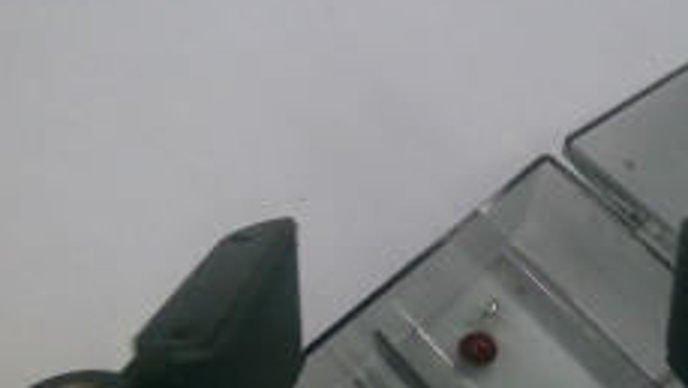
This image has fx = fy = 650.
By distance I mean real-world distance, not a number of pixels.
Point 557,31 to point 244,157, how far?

0.121 m

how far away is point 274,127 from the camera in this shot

0.226 m

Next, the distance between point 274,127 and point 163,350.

0.163 m

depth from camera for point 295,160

0.219 m

